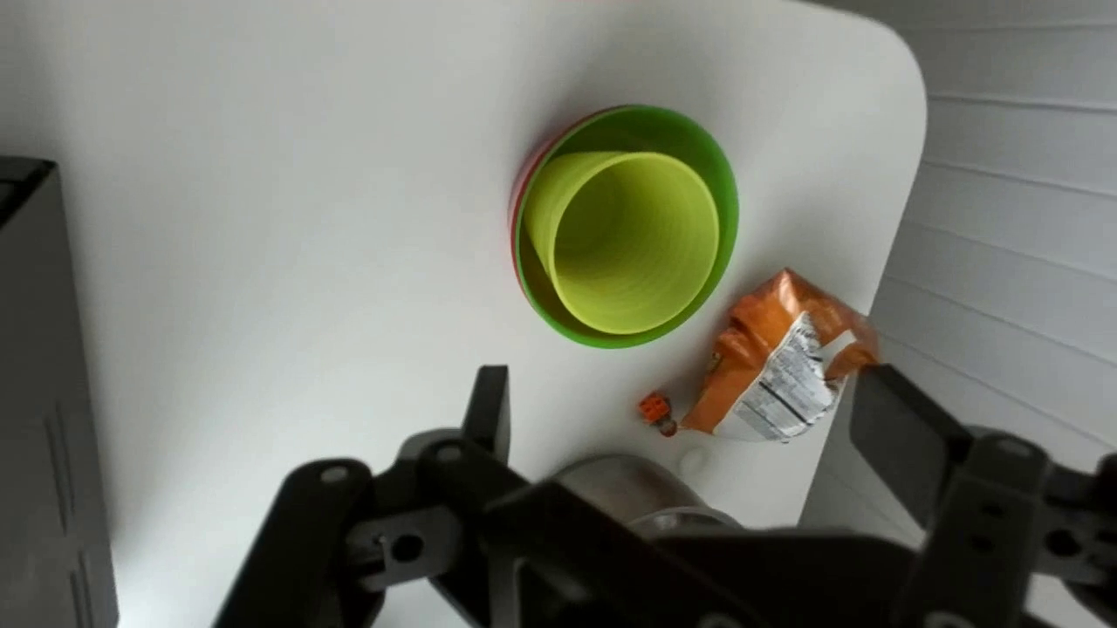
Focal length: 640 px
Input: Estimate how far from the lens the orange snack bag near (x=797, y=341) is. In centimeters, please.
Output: 39.7
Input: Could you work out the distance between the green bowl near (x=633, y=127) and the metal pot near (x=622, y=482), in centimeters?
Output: 22.3
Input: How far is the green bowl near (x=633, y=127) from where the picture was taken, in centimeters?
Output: 32.0
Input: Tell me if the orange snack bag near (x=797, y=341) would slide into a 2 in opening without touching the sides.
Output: No.
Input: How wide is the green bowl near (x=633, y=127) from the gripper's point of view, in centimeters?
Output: 12.0
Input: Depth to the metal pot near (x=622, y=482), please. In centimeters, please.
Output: 41.5
